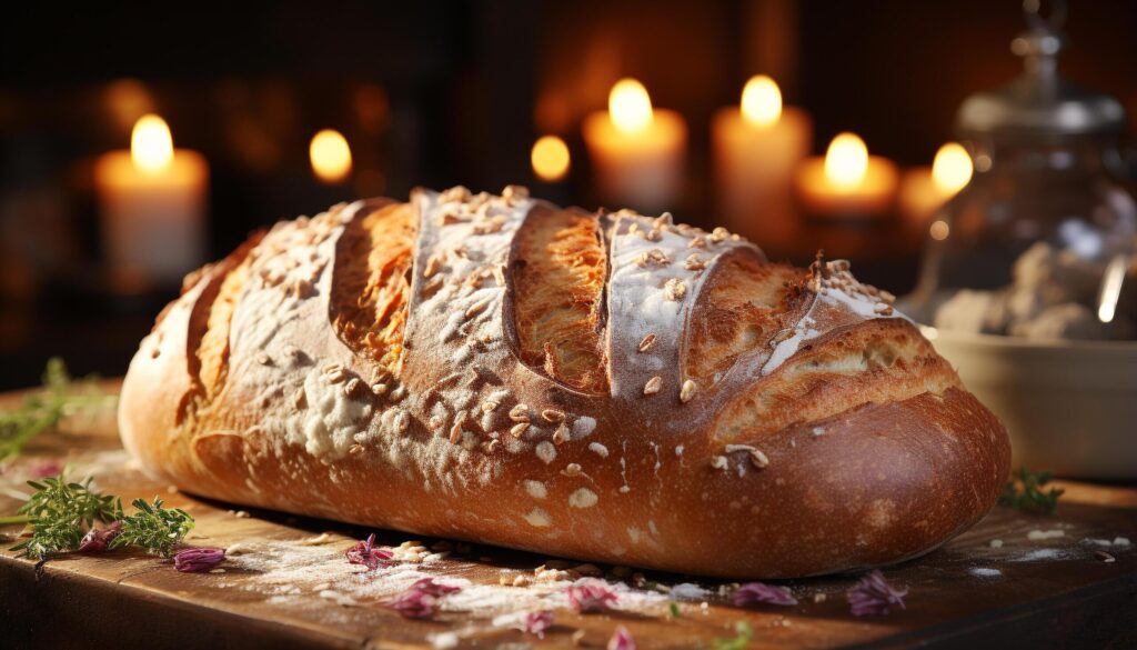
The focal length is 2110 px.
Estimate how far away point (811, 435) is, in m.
0.637
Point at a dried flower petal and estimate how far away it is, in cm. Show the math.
Pixel: (422, 598)
Edge pixels: (393, 609), (459, 587)
Size in the image = √((459 - 393)² + (609 - 587)²) = 70 px
Physical size ≈ 2.0 cm
Depth = focal length · physical size / size in the image = 2110 · 2.0 / 70 = 60.3 cm
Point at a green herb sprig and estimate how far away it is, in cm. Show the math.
Pixel: (87, 509)
Edge pixels: (4, 518), (191, 527)
Size in the image = √((191 - 4)² + (527 - 518)²) = 187 px
Physical size ≈ 6.1 cm
Depth = focal length · physical size / size in the image = 2110 · 6.1 / 187 = 68.8 cm
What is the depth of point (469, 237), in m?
0.720
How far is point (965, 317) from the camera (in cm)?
80.9
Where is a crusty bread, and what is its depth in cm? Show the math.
Pixel: (563, 391)
Edge pixels: (147, 343), (1006, 439)
Size in the image = √((1006 - 147)² + (439 - 343)²) = 864 px
Physical size ≈ 27.6 cm
Depth = focal length · physical size / size in the image = 2110 · 27.6 / 864 = 67.4 cm
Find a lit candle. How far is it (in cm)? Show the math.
Pixel: (151, 206)
Edge pixels: (151, 115), (151, 283)
Size in the image = 283 - 115 = 168 px
Physical size ≈ 10.3 cm
Depth = focal length · physical size / size in the image = 2110 · 10.3 / 168 = 129.4 cm
